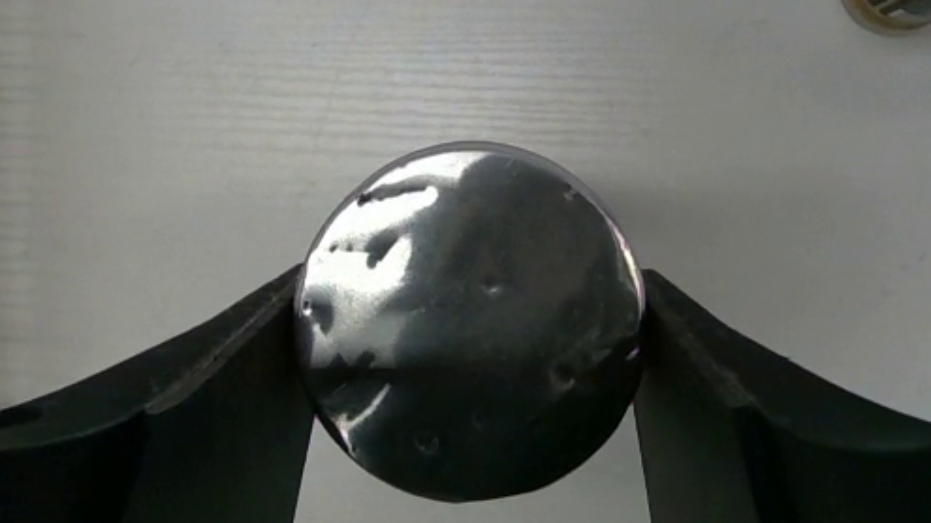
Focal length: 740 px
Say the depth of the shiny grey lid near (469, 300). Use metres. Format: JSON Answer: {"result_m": 0.12}
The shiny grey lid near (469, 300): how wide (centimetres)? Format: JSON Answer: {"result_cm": 6}
